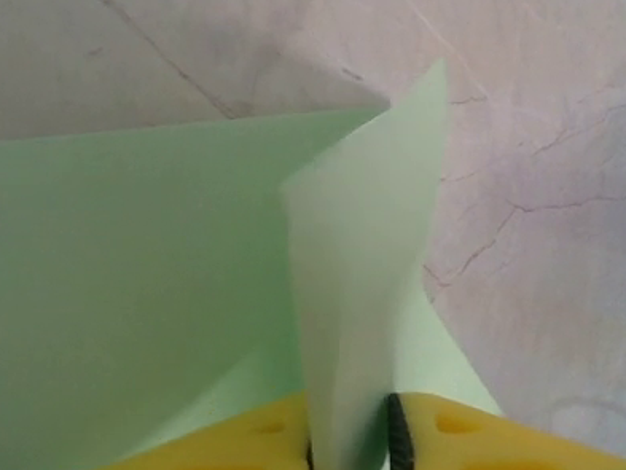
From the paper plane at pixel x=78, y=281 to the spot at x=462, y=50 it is 9.2 cm.
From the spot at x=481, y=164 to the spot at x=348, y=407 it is 7.8 cm.
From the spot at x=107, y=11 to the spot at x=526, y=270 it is 13.9 cm.
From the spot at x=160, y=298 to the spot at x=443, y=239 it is 7.3 cm.
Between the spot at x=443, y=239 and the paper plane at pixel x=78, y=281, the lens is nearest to the paper plane at pixel x=78, y=281.
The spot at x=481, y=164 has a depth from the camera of 14.9 cm.
